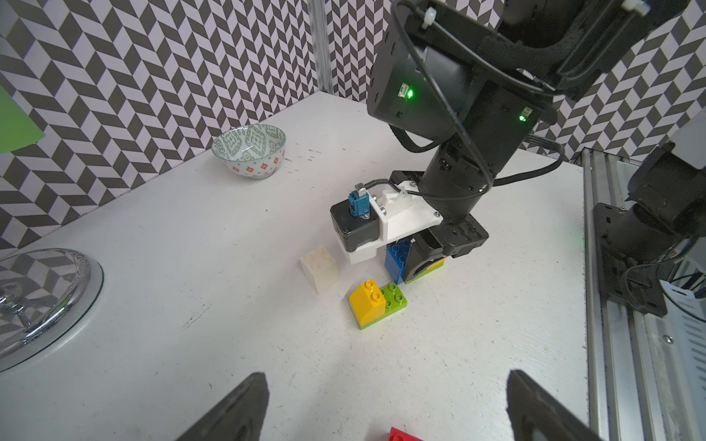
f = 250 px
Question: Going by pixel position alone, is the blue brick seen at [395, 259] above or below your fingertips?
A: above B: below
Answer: A: above

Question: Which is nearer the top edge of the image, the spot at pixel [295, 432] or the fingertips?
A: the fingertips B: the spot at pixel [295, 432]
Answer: A: the fingertips

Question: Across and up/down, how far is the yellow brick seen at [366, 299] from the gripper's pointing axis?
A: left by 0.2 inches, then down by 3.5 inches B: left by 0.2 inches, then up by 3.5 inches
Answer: A: left by 0.2 inches, then down by 3.5 inches

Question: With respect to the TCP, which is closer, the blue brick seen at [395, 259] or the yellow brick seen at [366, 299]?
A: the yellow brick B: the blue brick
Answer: A: the yellow brick

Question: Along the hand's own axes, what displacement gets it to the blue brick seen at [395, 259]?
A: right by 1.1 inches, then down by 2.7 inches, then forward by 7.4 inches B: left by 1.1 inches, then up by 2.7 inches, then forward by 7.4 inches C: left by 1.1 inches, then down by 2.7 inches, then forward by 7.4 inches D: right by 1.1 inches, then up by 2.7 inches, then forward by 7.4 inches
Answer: A: right by 1.1 inches, then down by 2.7 inches, then forward by 7.4 inches

